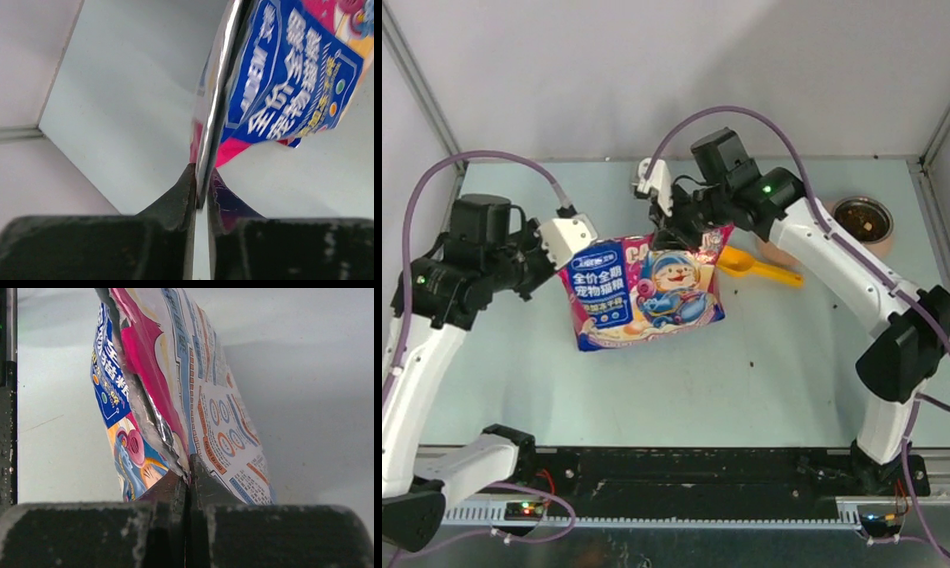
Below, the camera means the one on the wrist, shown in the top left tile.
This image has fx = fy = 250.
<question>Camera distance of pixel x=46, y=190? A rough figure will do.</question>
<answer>approx. 572 millimetres</answer>
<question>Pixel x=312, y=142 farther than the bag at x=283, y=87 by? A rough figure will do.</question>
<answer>approx. 207 millimetres</answer>
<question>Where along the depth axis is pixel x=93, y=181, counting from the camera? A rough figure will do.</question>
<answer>approx. 594 millimetres</answer>
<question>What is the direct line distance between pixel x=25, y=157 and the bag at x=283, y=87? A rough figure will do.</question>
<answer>approx. 648 millimetres</answer>
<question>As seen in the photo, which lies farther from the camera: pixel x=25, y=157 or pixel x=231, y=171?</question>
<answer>pixel x=25, y=157</answer>
